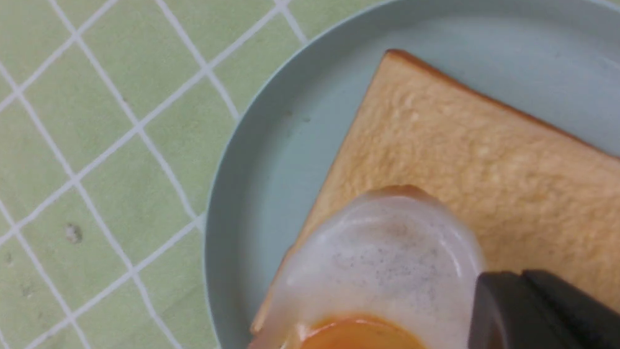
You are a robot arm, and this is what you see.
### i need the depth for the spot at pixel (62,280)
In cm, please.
The depth is 24.9 cm.

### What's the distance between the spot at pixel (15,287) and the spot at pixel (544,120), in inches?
It's about 9.2 in.

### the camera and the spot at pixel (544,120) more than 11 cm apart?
Yes.

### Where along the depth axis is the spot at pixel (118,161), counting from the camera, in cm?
23.8 cm, roughly.

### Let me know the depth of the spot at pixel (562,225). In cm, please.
17.2 cm.

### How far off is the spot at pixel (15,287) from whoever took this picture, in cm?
It's about 25.5 cm away.

